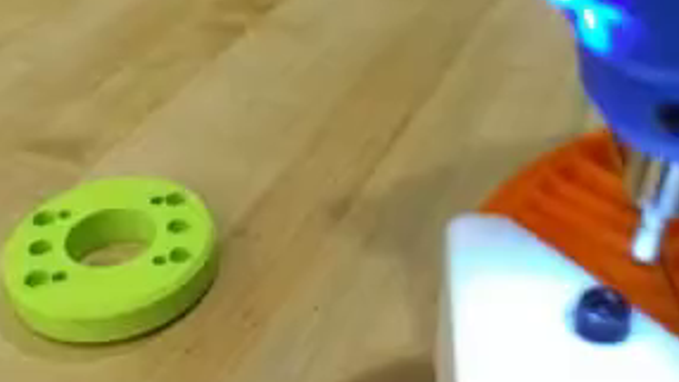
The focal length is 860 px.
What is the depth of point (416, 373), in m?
0.343
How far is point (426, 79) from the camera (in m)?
0.525
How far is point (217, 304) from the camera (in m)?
0.371
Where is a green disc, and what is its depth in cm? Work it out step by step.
Position in the image: (110, 255)
Edges: (3, 260), (214, 260)
Size in the image = 214 - 3 = 211 px
Actual size ≈ 8.7 cm
Distance = focal length · actual size / size in the image = 860 · 8.7 / 211 = 35.5 cm
